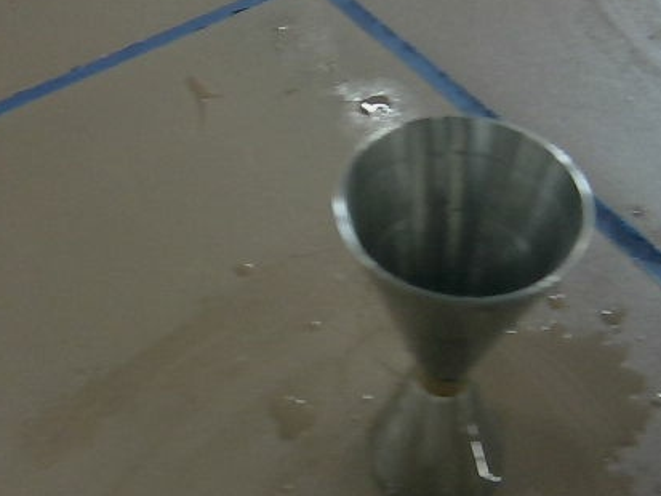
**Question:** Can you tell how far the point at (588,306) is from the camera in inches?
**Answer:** 10.4 inches

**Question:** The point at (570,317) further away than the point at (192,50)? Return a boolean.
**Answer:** False

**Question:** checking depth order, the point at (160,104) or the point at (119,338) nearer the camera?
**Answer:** The point at (119,338)

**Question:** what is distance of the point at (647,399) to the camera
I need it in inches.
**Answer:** 9.5 inches

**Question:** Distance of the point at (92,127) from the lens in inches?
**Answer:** 13.2 inches

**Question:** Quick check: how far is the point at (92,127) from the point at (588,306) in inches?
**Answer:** 8.8 inches

